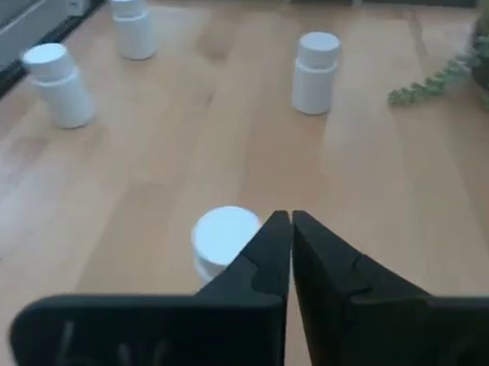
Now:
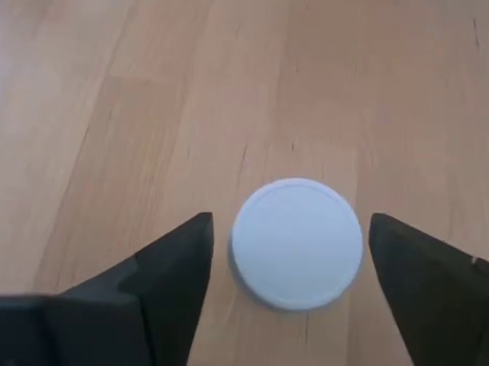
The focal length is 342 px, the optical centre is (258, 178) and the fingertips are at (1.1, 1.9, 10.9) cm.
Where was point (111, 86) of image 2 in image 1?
[132, 188]
